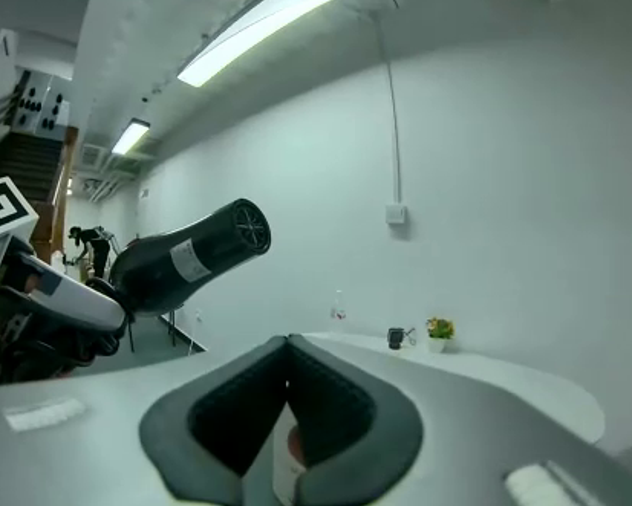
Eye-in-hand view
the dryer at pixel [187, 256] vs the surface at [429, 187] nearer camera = dryer at pixel [187, 256]
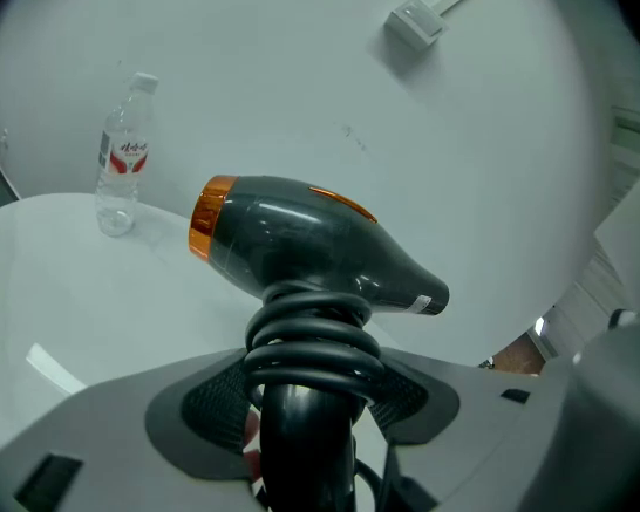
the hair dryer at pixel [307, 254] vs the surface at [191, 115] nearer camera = hair dryer at pixel [307, 254]
